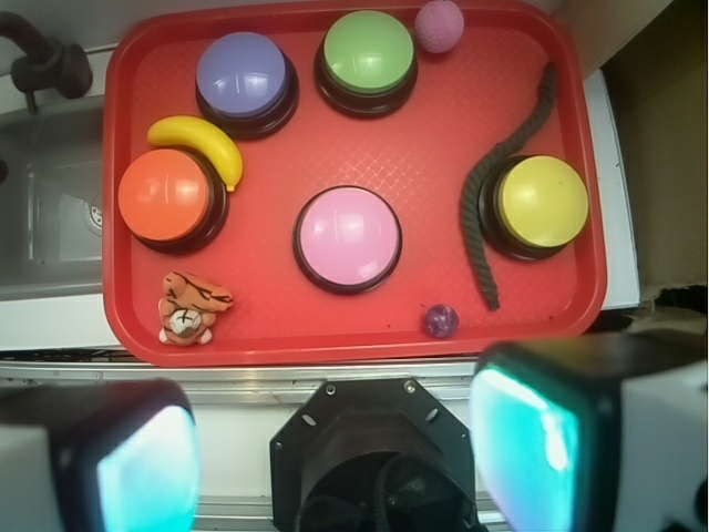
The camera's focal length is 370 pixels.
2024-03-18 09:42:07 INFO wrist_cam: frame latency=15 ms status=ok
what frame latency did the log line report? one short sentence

the frame latency was 15 ms.

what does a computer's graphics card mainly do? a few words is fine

renders images for the display

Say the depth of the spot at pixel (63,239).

Approximately 31.2 cm

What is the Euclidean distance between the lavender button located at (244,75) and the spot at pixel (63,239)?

Approximately 21.4 cm

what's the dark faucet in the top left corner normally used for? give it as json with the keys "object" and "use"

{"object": "faucet", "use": "running water into the sink"}

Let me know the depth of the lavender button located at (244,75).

Approximately 28.1 cm

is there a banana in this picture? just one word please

yes

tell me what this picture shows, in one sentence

a red tray next to a sink holds five round push buttons in different colours, along with a toy banana, a small orange striped animal toy, a dark rope and two little balls, with parts of a gripper at the bottom.

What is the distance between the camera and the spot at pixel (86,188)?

Approximately 31.5 cm

